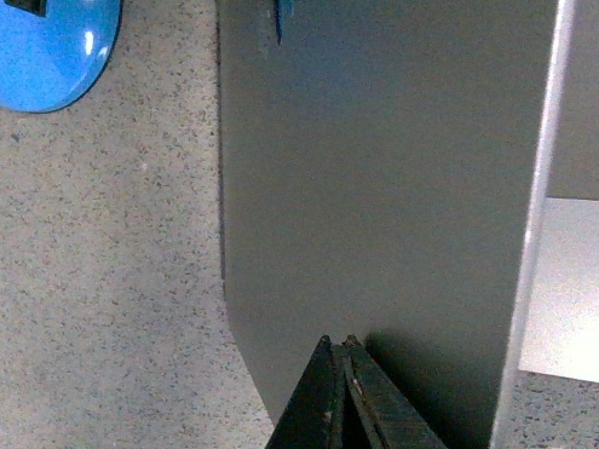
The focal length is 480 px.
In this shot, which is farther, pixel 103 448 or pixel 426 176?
pixel 103 448

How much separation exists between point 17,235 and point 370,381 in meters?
0.324

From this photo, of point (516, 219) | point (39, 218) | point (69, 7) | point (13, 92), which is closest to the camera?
point (516, 219)

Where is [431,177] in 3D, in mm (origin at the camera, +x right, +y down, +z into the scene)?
(22, -8, 82)

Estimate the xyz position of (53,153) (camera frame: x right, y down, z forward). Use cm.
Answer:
(-15.6, -4.5, 30.4)

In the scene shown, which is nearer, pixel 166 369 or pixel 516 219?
pixel 516 219

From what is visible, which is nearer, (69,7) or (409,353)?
(409,353)

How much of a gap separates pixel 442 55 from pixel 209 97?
0.199 metres

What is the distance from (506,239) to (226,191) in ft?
0.656

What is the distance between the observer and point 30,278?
331mm

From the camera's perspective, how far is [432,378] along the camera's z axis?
83mm

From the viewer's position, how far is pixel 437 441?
68mm

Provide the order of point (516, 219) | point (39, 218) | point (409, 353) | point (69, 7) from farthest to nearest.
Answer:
point (39, 218), point (69, 7), point (409, 353), point (516, 219)

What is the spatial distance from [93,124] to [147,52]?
0.056 m

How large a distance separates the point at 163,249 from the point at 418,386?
22.7cm

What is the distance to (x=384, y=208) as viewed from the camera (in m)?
0.096

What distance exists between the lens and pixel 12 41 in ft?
0.883

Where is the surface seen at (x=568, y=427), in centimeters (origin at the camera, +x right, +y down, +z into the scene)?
(13.0, 9.8, 22.9)

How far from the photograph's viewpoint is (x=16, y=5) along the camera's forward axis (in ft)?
0.835

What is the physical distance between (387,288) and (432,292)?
0.53 inches

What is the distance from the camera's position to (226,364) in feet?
0.947

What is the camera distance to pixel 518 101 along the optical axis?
0.218ft

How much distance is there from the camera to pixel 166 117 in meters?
0.272
